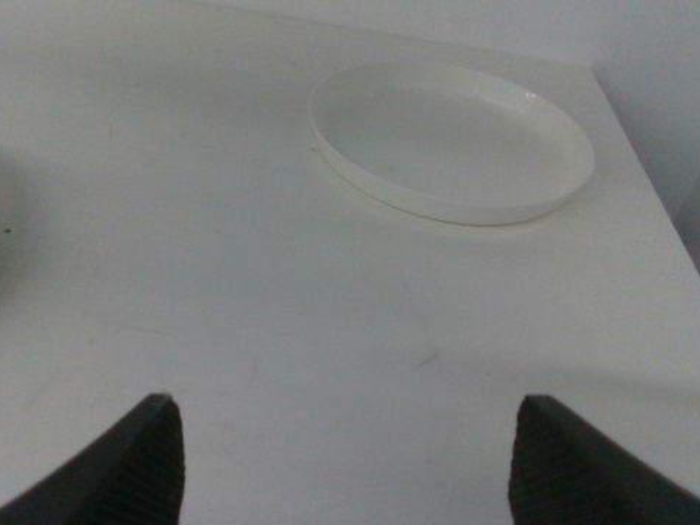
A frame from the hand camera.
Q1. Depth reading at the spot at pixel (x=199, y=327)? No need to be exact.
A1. The depth is 284 millimeters.

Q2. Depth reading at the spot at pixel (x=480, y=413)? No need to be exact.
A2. The depth is 272 millimeters.

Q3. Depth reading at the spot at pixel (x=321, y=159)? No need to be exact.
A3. The depth is 411 millimeters.

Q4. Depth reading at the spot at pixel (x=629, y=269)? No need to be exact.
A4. The depth is 367 millimeters.

